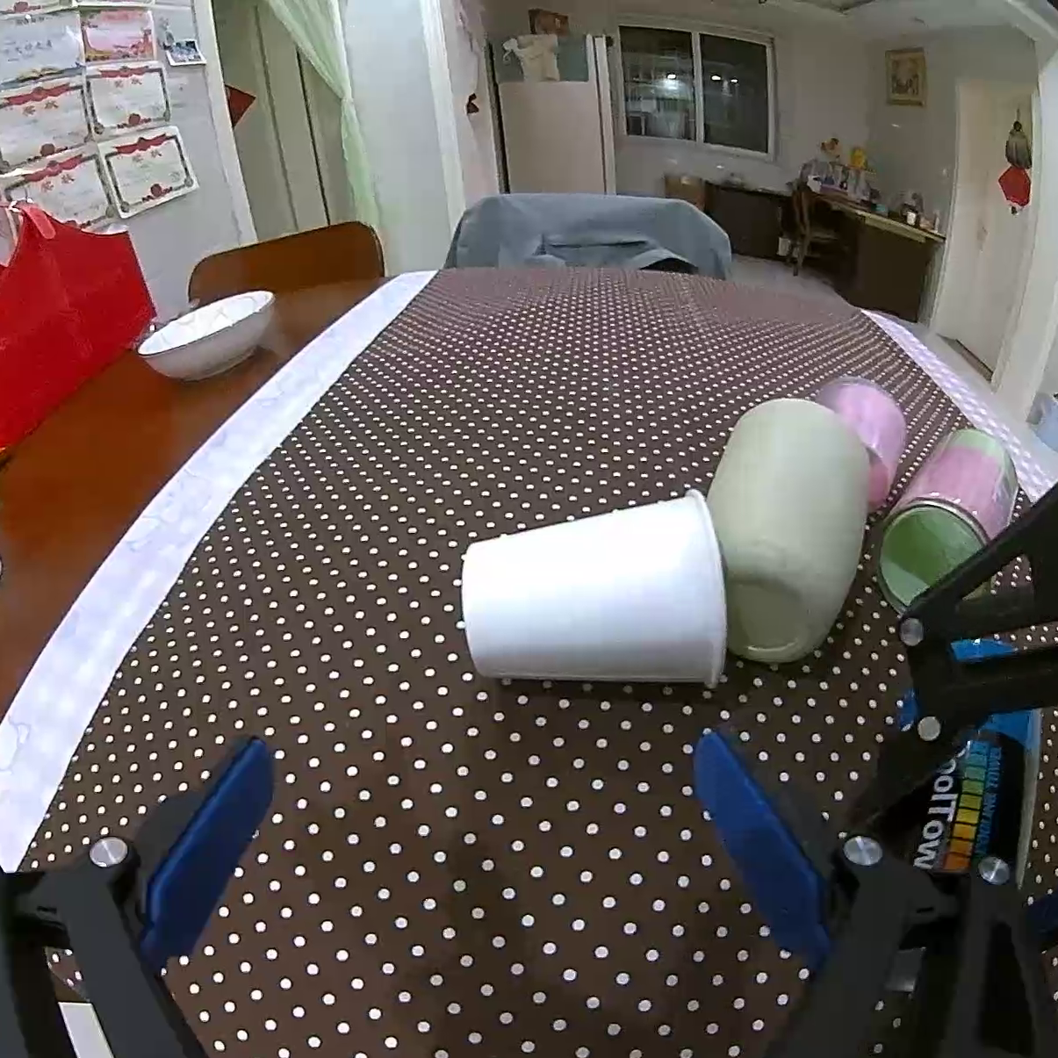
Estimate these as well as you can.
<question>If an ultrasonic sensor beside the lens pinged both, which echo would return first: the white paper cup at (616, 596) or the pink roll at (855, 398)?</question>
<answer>the white paper cup</answer>
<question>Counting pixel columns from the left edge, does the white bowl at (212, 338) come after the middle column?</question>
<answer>no</answer>
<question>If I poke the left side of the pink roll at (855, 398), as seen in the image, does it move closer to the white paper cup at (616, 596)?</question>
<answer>no</answer>
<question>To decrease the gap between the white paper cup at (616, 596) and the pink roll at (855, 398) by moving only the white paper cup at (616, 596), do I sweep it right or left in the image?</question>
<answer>right</answer>
